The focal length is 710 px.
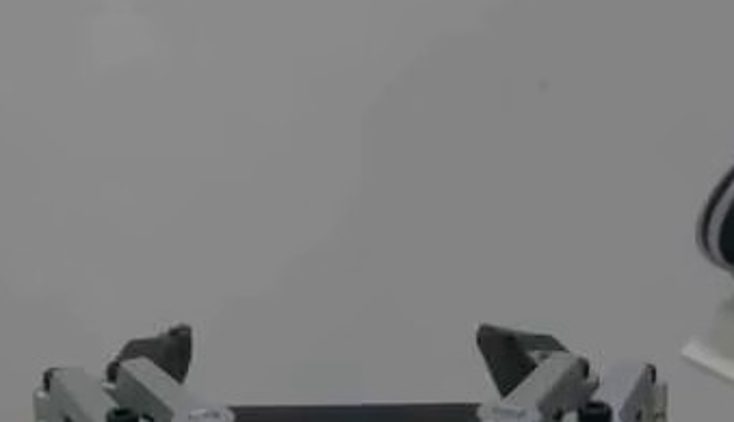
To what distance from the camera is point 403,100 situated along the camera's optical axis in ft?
2.004

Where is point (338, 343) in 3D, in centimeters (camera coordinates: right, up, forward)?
(-2.6, -11.4, 62.6)

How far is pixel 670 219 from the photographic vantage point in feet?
2.024

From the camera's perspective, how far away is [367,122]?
2.010 feet

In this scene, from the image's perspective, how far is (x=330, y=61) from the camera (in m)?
0.609

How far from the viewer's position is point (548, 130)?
61.2 cm

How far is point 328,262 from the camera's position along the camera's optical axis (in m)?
0.622

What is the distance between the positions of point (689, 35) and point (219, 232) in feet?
1.407

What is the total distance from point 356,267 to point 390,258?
3.1cm

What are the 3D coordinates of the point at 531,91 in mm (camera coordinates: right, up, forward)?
(137, 101, 609)

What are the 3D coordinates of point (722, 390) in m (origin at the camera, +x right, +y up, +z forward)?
(0.293, -0.148, 0.627)

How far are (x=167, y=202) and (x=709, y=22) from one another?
1.581 ft

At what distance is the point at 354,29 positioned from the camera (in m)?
0.607

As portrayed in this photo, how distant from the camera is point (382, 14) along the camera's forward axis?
605 mm

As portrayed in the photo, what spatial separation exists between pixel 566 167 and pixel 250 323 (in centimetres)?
30.2

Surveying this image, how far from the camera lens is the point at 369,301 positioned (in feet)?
2.045

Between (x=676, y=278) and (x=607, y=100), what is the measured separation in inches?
6.24

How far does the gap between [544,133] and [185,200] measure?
0.315 metres
